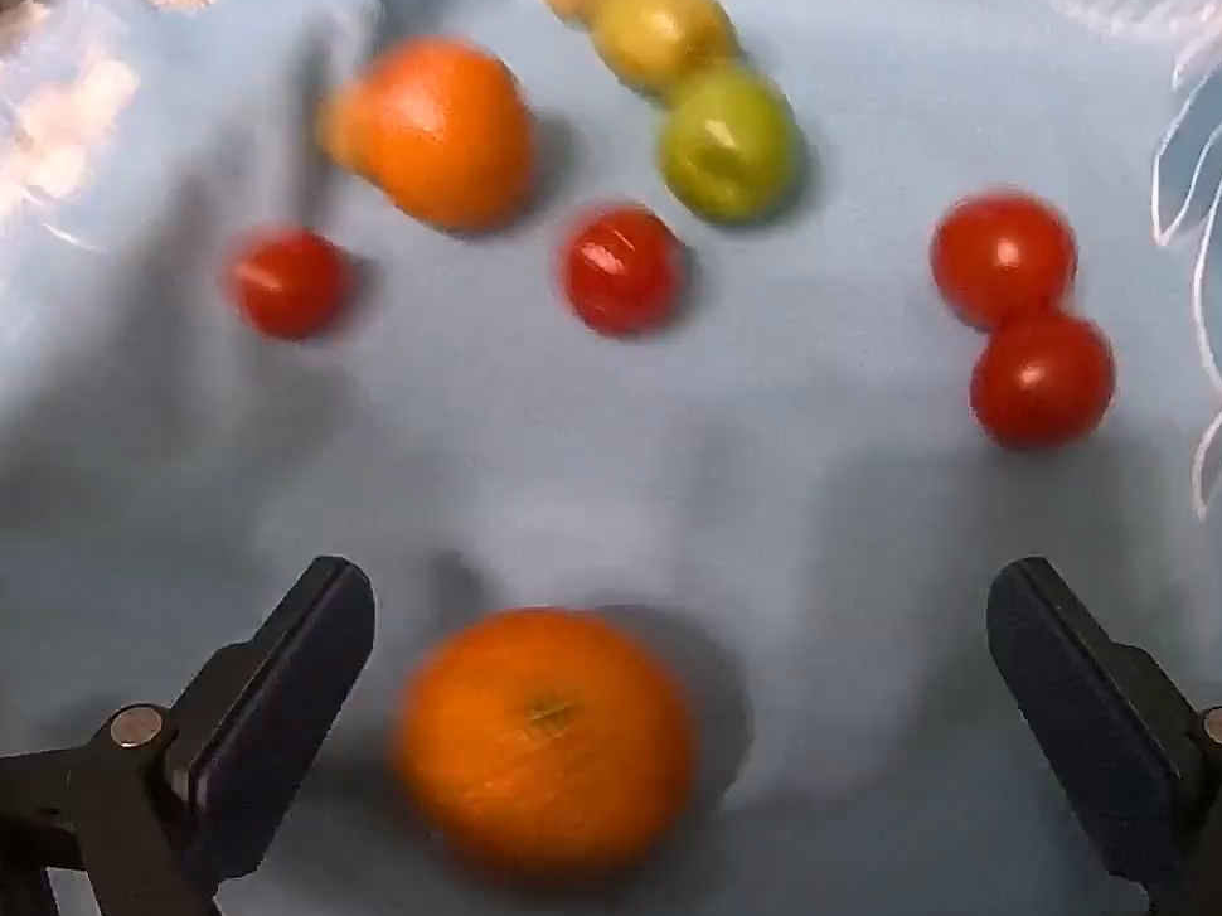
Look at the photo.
**Question:** Vertically in the frame, which direction is the green fruit at [731, 148] from the light blue cloth at [38, 471]: down or up?
**Answer:** up

**Question:** For the green fruit at [731, 148], the stationary target, which direction must the light blue cloth at [38, 471] be moved horizontally in the image?
**Answer:** right

**Question:** Is the green fruit at [731, 148] thinner than 2 centimetres in width? True or false?
**Answer:** false

